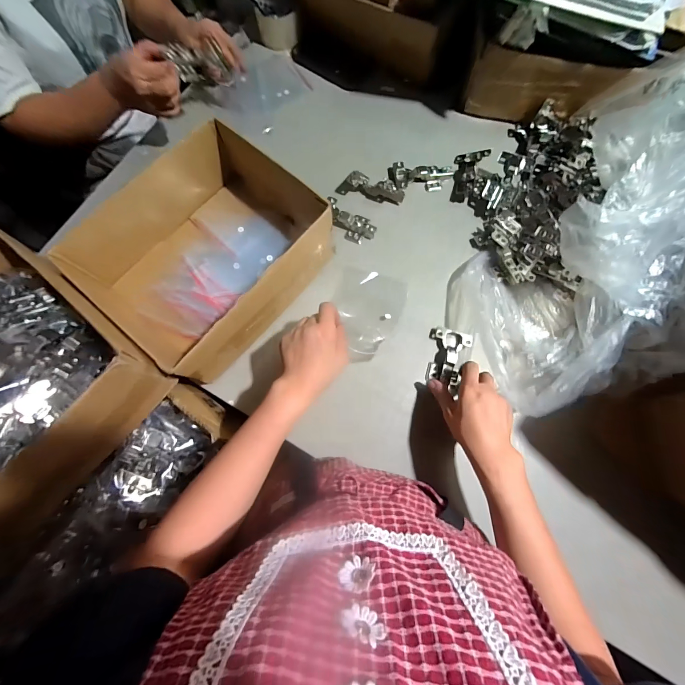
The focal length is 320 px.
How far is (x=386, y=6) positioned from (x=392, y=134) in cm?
19.2

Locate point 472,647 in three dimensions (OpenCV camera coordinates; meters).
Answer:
(0.078, 0.183, 0.191)

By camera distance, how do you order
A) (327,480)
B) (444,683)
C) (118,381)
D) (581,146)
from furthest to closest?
(581,146), (327,480), (118,381), (444,683)

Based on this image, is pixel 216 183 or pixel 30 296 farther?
pixel 216 183

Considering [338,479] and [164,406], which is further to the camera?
[164,406]

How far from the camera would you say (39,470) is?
1.085ft

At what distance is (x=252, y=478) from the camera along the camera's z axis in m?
0.368

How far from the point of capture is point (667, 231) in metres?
0.402

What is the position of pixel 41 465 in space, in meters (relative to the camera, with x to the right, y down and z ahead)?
(-0.307, 0.125, 0.324)

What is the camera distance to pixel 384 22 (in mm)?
576

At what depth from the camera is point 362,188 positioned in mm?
591

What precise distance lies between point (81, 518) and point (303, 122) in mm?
749

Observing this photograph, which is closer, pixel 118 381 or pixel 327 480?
pixel 118 381

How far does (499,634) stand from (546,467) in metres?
0.378

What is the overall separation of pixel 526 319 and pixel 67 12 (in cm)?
95.5

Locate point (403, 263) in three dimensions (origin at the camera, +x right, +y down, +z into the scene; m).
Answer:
(0.109, -0.142, 0.569)

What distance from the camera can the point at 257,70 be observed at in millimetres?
646

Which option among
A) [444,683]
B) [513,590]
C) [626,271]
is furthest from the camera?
[626,271]

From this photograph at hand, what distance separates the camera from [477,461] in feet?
1.282

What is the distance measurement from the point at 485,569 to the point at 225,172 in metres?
0.674

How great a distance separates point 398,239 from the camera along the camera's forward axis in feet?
1.902

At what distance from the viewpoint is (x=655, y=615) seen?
0.459 metres

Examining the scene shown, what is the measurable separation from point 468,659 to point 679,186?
562mm
